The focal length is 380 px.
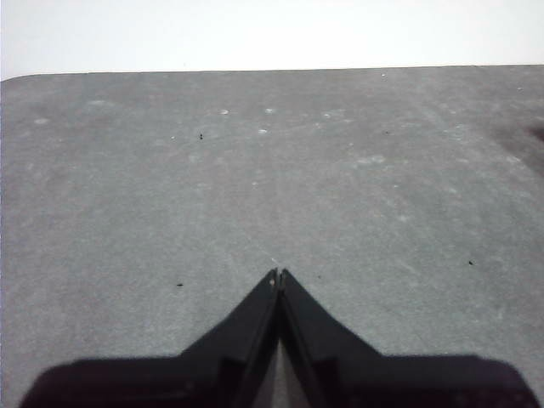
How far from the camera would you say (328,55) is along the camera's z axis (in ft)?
2.28

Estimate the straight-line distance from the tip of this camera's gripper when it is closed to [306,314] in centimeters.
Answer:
3.6

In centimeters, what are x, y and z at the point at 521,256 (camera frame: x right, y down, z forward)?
(18.9, 4.0, 30.2)

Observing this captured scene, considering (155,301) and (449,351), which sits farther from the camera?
(155,301)

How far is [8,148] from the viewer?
441mm

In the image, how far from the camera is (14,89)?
1.990 ft

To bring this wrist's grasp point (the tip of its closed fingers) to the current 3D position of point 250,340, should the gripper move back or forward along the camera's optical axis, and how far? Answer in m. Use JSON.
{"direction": "back", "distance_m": 0.048}

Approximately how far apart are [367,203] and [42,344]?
27.1 centimetres

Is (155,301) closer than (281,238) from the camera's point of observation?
Yes

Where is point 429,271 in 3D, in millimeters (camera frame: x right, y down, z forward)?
(112, 50, 288)

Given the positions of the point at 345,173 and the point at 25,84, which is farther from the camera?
the point at 25,84

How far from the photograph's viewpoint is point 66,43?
0.65 meters

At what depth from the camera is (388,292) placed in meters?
0.27

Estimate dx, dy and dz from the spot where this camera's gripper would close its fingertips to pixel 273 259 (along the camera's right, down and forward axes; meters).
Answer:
(-0.004, 0.016, 0.164)

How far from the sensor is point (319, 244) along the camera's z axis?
31.1 centimetres

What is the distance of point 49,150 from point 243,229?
267 millimetres

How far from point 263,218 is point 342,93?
0.34m

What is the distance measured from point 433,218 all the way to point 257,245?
0.16 metres

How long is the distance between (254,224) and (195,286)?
8.1cm

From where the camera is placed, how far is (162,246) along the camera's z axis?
0.31 m

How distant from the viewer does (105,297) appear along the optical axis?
0.862ft

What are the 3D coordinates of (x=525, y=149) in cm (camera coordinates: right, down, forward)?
(28.8, -6.5, 45.2)

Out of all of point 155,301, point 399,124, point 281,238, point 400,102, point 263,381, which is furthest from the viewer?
point 400,102

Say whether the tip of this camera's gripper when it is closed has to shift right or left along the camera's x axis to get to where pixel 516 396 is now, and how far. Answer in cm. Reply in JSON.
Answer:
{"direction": "right", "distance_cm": 3.3}

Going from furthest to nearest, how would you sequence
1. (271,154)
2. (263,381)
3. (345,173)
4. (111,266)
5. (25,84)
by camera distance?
(25,84)
(271,154)
(345,173)
(111,266)
(263,381)

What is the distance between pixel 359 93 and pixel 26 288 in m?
0.51

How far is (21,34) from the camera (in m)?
0.63
